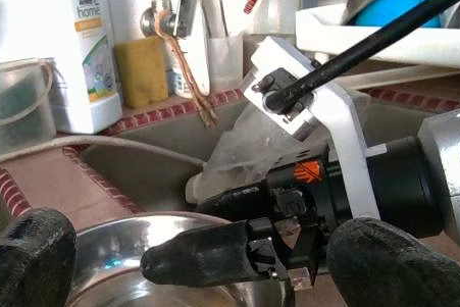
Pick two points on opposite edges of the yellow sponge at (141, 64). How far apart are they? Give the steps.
Physical span ≈ 8.7 cm
Endpoints: (137, 40), (149, 103)
Span in pixels = sqrt((149 - 137)^2 + (103 - 40)^2) = 64 px
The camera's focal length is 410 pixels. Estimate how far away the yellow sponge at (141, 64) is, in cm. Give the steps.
Depth = focal length * physical span / span in pixels = 410 * 8.7 / 64 = 55.7 cm
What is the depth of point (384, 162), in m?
0.18
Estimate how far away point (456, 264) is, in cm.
7.3
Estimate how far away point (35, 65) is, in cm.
44.6
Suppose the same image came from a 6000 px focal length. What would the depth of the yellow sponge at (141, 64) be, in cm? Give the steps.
Depth = focal length * physical span / span in pixels = 6000 * 8.7 / 64 = 815.6 cm
